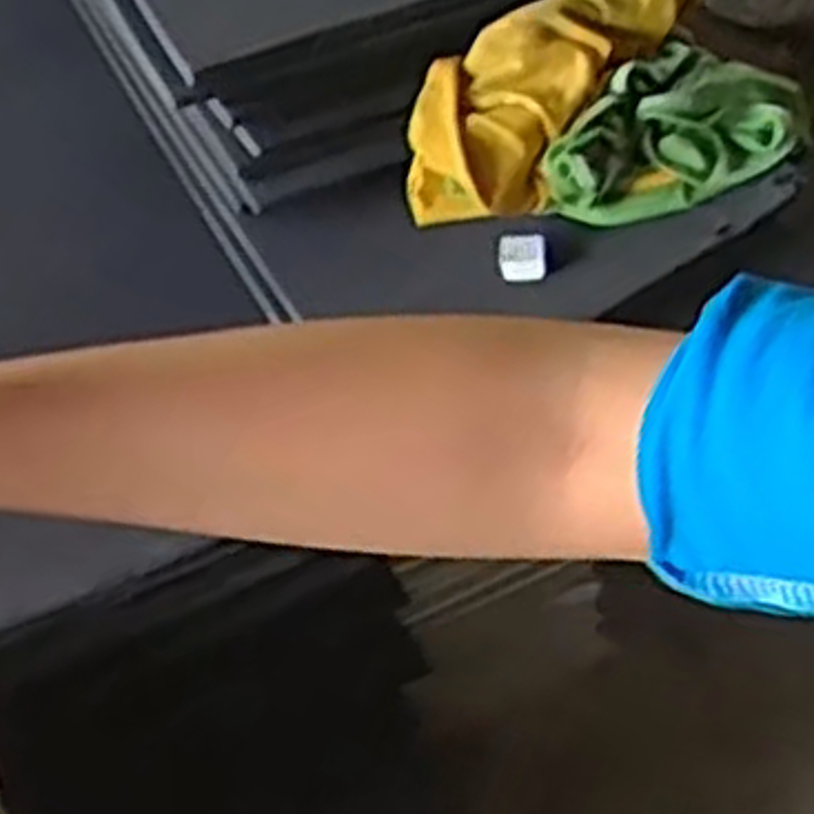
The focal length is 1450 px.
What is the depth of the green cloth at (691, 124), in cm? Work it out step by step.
Edge pixels: (543, 202), (799, 87)
Actual size ≈ 16.4 cm
Apparent size = √((799 - 543)² + (202 - 87)²) = 281 px
Depth = focal length × actual size / apparent size = 1450 × 16.4 / 281 = 84.6 cm
